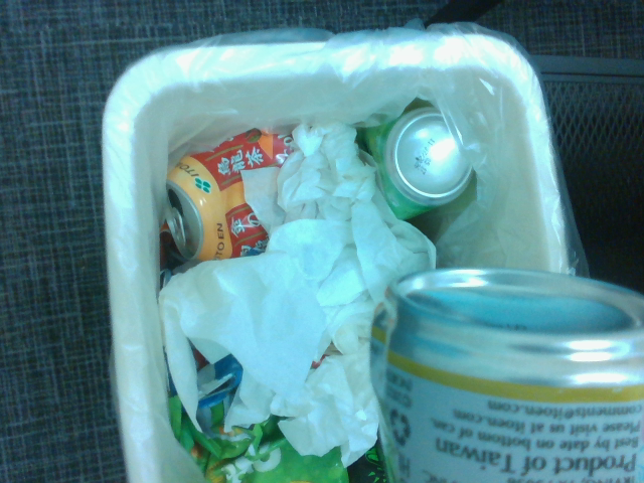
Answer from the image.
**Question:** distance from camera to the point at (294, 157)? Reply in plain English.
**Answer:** 0.407 m, roughly.

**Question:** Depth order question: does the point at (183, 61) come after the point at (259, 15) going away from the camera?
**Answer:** no

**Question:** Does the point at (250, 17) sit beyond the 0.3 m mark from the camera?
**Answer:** yes

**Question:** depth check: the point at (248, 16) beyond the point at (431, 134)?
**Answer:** yes

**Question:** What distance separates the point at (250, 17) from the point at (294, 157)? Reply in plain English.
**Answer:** Estimated: 0.165 m.

